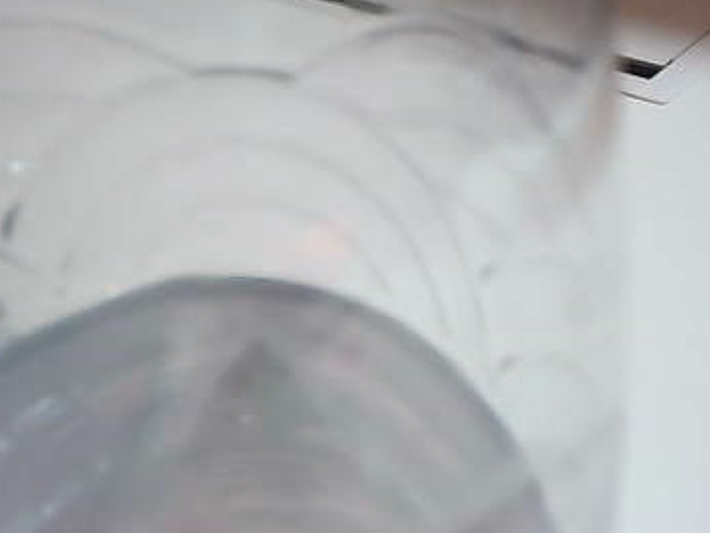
Less than 400mm from the camera: is that where pixel column 684, row 413 is? Answer: Yes.
How far off is pixel column 621, row 37 from whoever took this picture? Tell me briefly. Answer: Roughly 412mm.
Next, the distance between pixel column 643, row 289 and pixel column 660, row 336. Answer in a sentence. Answer: The distance is about 20mm.
Along the optical axis, what's the offset from pixel column 660, row 336 to pixel column 625, row 96? Answer in a sentence. Answer: I'd say 108mm.
So how far away from us is pixel column 643, row 289 in this picture? Tell me briefly. Answer: About 279mm from the camera.
Estimate depth: pixel column 619, row 316. Tell me briefly. Answer: 272mm, roughly.
Tell me the distance from the viewpoint to pixel column 700, row 438. Tell me briefly. Answer: Looks like 234mm.
Straight-line distance, pixel column 684, row 413 to pixel column 621, row 37? Tell me briefly. Answer: About 224mm, straight-line.
